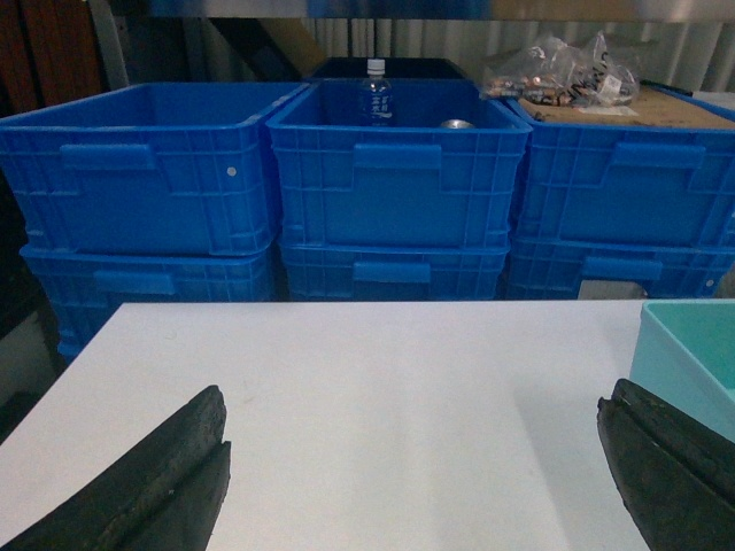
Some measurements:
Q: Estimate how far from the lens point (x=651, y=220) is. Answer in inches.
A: 25in
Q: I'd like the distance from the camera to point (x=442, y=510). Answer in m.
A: 0.35m
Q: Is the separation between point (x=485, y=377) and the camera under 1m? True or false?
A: True
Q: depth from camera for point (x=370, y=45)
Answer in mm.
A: 1873mm
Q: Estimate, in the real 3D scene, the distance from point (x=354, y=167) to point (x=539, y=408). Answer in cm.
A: 34cm
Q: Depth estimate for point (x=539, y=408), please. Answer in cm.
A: 44cm
